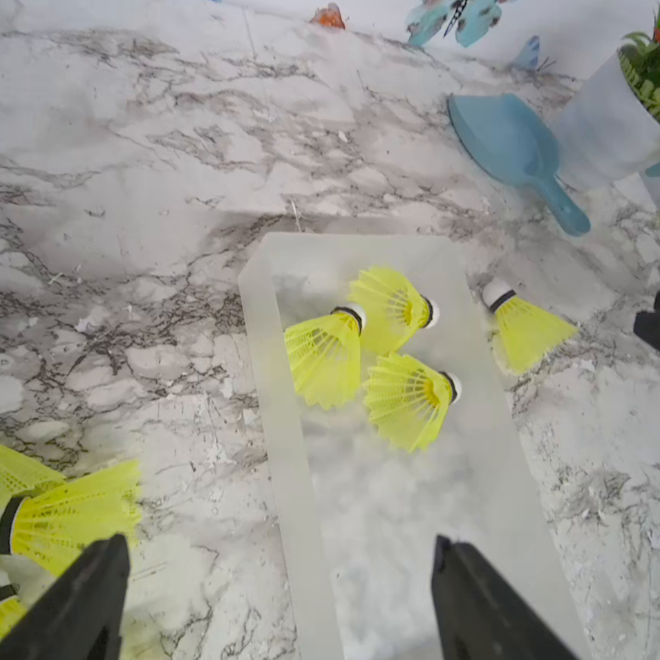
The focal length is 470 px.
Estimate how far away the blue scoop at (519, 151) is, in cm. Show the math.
Real size ~ 19.3 cm
Edges: (464, 96), (590, 222)
Size in pixels = sqrt((590 - 464)**2 + (222 - 96)**2) = 178 px
Distance = focal length * real size / size in pixels = 470 * 19.3 / 178 = 51.0 cm
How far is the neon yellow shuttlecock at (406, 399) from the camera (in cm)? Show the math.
Real size ~ 5.8 cm
Edges: (388, 440), (423, 363)
Size in pixels = sqrt((423 - 388)**2 + (440 - 363)**2) = 85 px
Distance = focal length * real size / size in pixels = 470 * 5.8 / 85 = 32.1 cm
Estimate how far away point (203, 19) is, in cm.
44.0
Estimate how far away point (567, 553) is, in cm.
38.0
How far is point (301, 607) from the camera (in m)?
0.273
